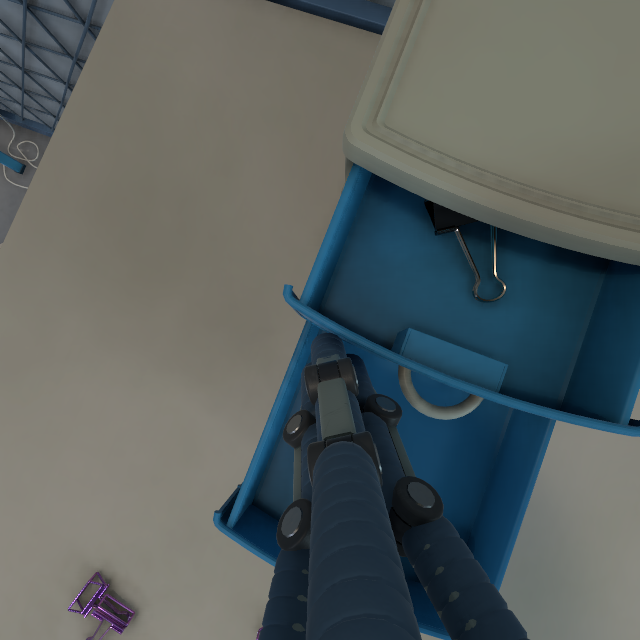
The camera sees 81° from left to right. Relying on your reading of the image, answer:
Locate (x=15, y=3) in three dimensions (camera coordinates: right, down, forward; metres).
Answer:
(-0.495, -0.514, 0.608)

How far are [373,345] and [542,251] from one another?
11.5 centimetres

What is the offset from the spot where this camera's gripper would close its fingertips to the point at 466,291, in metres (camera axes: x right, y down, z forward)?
(0.072, -0.040, 0.026)

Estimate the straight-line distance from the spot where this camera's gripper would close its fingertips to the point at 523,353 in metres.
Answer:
0.10

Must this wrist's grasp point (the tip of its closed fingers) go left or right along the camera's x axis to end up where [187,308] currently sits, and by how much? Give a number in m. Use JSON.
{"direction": "left", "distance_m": 0.136}

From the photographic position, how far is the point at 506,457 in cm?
22.7

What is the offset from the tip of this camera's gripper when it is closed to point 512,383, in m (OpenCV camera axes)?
(0.094, 0.008, 0.020)

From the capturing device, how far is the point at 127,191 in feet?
1.25

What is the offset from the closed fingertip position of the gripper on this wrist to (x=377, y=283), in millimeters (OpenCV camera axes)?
(25, -45, 30)

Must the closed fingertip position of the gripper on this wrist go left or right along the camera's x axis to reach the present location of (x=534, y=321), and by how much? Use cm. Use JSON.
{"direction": "right", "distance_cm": 10.7}

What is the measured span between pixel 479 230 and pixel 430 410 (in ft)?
0.34

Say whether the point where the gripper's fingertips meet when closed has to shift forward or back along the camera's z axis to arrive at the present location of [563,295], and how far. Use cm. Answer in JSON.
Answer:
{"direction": "forward", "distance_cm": 2.3}

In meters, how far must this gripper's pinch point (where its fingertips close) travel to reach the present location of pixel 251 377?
0.20

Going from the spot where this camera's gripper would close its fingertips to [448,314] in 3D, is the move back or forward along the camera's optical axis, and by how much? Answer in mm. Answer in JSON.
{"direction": "forward", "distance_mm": 26}

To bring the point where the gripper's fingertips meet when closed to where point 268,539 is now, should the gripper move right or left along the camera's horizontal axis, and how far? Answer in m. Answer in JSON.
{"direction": "left", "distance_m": 0.036}

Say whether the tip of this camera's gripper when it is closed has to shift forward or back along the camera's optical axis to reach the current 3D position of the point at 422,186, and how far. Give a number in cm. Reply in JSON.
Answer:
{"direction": "back", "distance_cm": 2.0}

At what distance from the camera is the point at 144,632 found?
339 mm

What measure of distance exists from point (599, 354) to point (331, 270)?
13.7 centimetres

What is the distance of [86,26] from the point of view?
0.57 m

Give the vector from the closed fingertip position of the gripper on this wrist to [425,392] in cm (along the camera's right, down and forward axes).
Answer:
(6.3, 2.2, 6.9)
